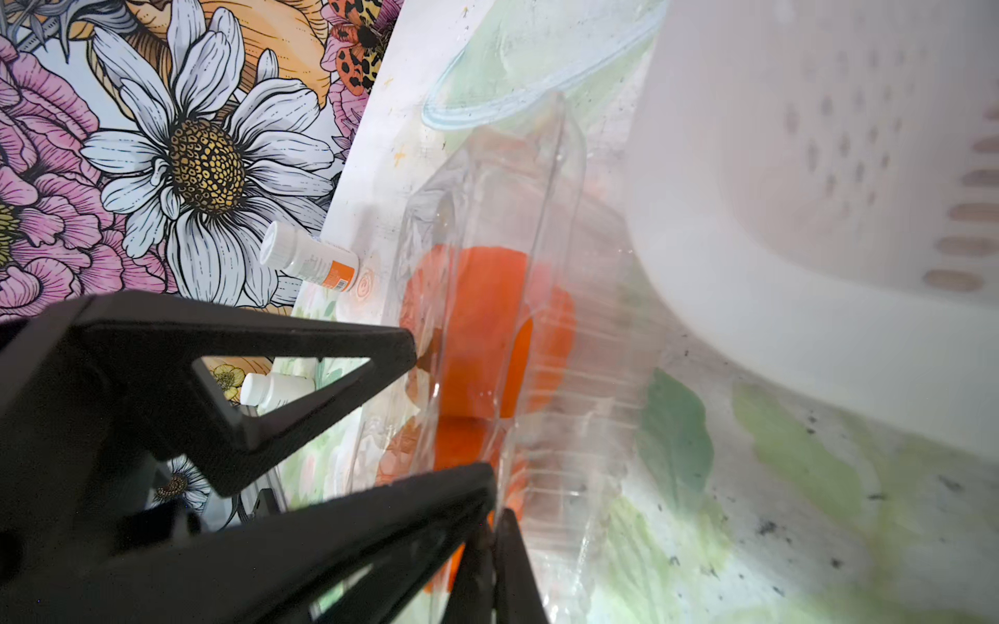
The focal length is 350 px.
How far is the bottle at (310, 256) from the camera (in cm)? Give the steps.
Physical span ≈ 3.7 cm
Edges: (302, 278), (316, 241)
Span in pixels = √((316 − 302)² + (278 − 241)²) = 40 px
Distance = focal length × physical span / span in pixels = 350 × 3.7 / 40 = 32.4 cm
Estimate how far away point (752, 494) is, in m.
0.12
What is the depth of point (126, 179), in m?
0.39
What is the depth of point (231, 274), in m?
0.48
